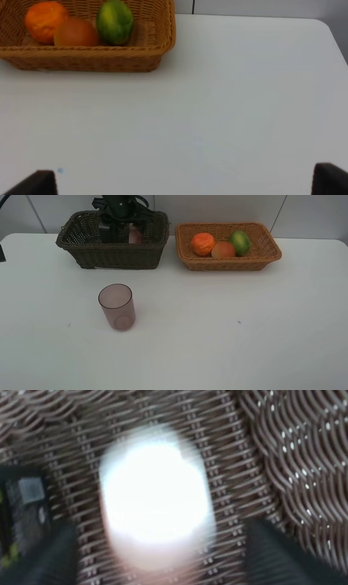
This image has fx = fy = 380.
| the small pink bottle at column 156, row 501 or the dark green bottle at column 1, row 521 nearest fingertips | the dark green bottle |
